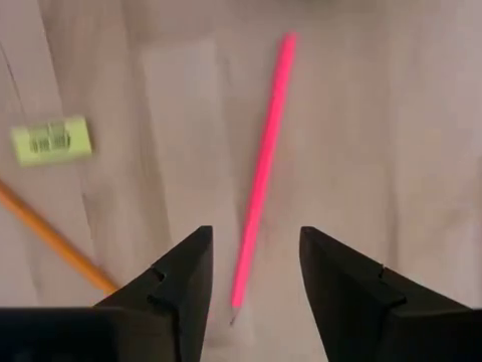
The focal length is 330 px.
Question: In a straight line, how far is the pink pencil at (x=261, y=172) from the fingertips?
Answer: Roughly 8.3 centimeters.

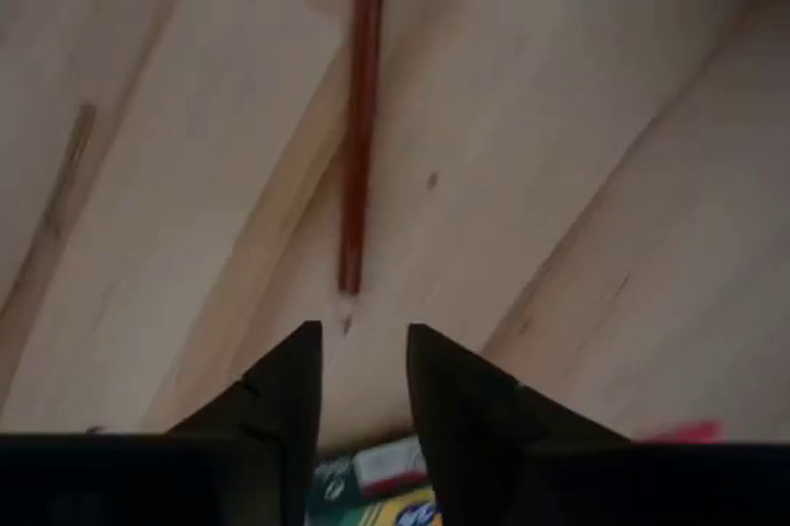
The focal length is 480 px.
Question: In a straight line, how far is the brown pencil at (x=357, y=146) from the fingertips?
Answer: Roughly 6.2 centimeters.

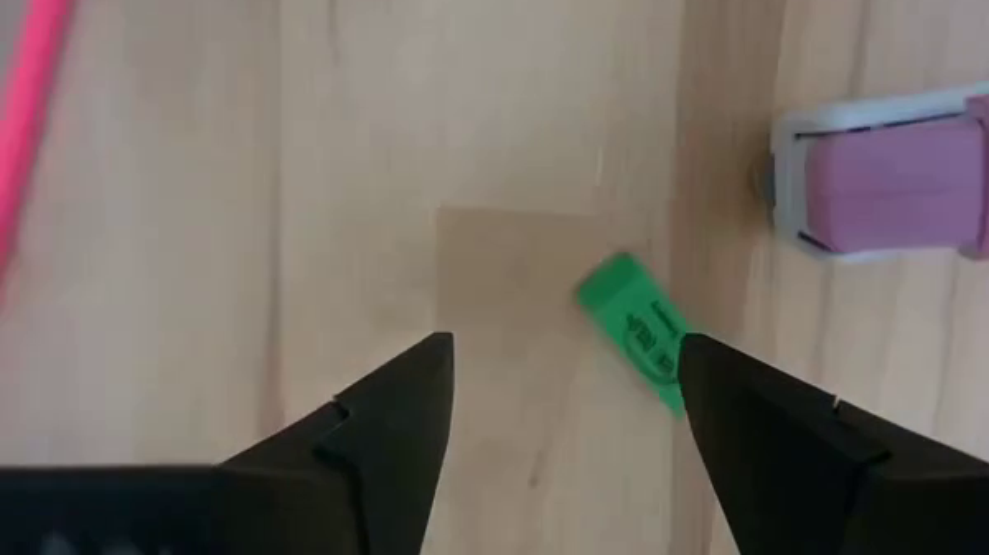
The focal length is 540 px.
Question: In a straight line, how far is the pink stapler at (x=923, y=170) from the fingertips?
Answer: Roughly 8.1 centimeters.

